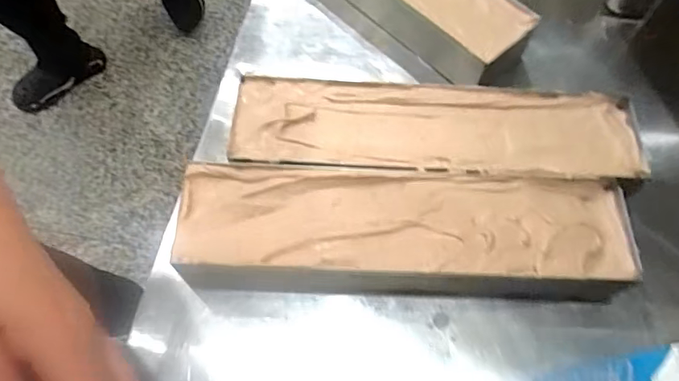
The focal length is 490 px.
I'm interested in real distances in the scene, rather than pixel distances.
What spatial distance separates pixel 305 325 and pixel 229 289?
7.8 centimetres

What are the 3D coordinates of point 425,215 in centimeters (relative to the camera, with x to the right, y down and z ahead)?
(7.9, 2.2, 44.4)

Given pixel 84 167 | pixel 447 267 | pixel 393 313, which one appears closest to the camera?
pixel 447 267

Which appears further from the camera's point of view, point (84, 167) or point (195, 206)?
point (84, 167)

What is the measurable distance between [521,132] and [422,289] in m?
0.19

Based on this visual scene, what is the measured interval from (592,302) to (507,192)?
13.7cm

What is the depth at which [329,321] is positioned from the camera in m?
0.46

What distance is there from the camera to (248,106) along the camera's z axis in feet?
1.61

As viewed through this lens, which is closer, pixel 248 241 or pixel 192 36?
pixel 248 241

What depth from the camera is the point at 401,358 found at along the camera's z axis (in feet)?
1.47

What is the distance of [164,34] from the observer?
66.17 inches

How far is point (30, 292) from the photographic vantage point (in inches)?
9.13

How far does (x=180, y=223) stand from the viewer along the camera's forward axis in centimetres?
43.3

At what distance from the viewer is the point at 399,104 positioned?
49.7 cm

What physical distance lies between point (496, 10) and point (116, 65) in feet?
4.68

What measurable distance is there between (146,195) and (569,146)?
1.20 m

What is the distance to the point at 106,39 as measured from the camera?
1678mm

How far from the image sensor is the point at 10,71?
1611 mm

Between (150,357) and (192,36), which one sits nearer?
(150,357)

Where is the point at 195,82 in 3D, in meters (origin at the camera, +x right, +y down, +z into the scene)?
(-0.470, -0.354, 1.599)

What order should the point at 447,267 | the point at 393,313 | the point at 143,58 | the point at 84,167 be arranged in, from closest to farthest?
1. the point at 447,267
2. the point at 393,313
3. the point at 84,167
4. the point at 143,58

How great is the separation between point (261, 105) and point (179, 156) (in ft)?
3.48

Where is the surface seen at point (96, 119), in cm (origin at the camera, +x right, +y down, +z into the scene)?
(-75.8, -22.2, 152.0)
